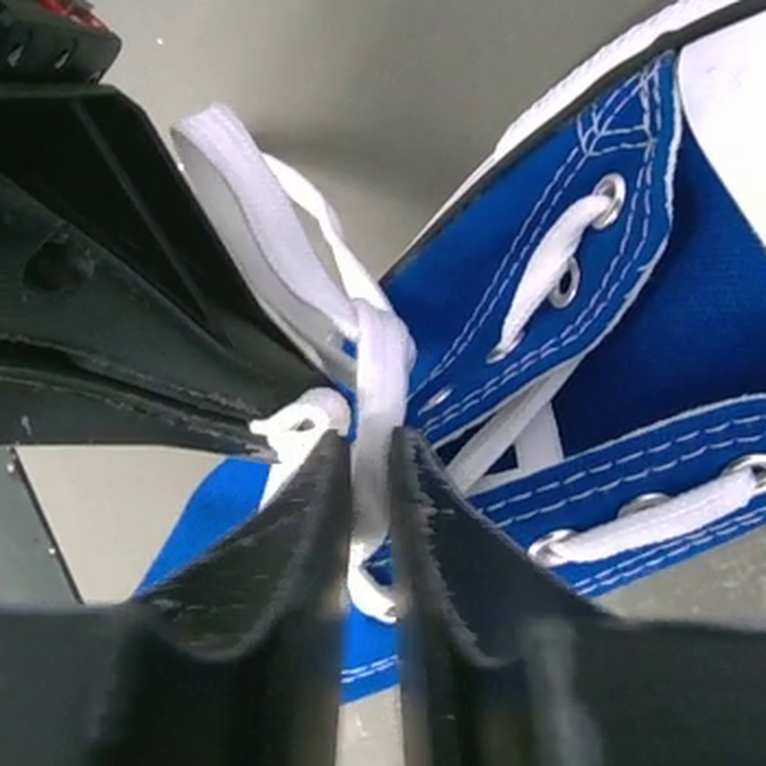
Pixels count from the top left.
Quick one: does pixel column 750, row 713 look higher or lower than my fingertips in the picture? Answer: Pixel column 750, row 713 is lower in the picture.
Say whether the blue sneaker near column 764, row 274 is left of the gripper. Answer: No
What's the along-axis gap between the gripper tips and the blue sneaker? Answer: I'd say 0.8cm.
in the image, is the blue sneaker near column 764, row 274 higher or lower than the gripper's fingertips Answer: In the image, the blue sneaker near column 764, row 274 appears higher than the gripper's fingertips.
